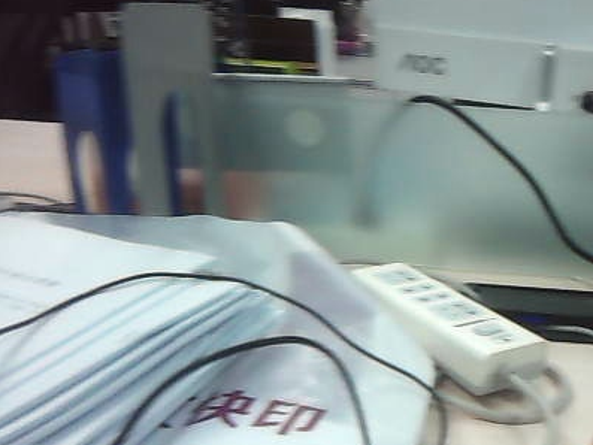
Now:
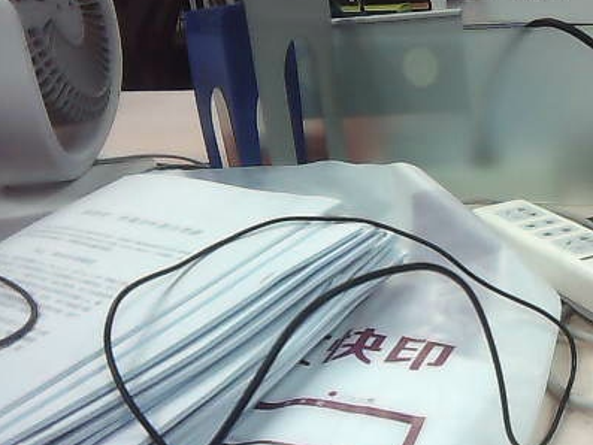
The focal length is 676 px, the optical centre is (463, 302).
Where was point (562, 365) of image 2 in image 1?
[432, 430]
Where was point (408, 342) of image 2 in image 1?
[278, 406]
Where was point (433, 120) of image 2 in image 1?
[317, 179]
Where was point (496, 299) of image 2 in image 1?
[369, 364]
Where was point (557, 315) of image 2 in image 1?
[429, 381]
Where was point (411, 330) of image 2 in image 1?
[281, 393]
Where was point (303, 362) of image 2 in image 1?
[164, 425]
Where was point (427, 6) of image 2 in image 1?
[316, 67]
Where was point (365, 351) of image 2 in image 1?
[232, 414]
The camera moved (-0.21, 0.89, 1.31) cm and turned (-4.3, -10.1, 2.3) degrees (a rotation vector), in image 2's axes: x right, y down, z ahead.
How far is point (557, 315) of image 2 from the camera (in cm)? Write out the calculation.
In image 1: (429, 381)
Lens distortion: small
Corrected for the turn = (429, 381) rotated by (4.3, 10.1, -2.3) degrees = (551, 329)
Disparity in y = 329 − 315 = 14 px
Pixels from centre = 329 − 302 = 27 px
Depth = (focal length × move down − pixels from centre × move ahead) ÷ disparity = (676 × 0.89 − 27 × 1.31) ÷ 14 = (601.64 − 35.37) ÷ 14 = 566.27 ÷ 14 = 40.4 cm
